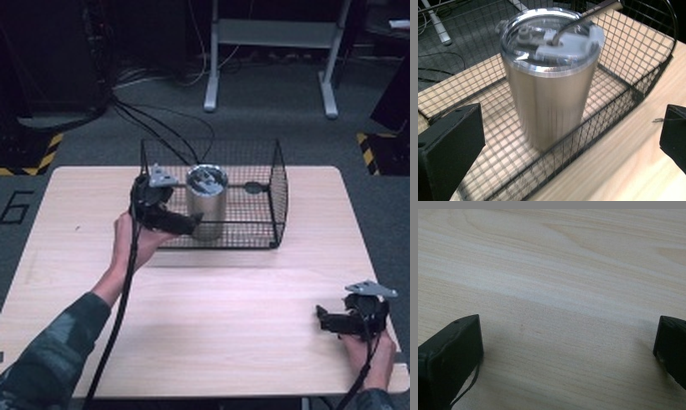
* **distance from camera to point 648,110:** 0.322 m
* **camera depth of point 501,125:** 0.317 m
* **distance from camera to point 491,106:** 0.342 m
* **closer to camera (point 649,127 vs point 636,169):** point 636,169
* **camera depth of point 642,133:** 0.296 m
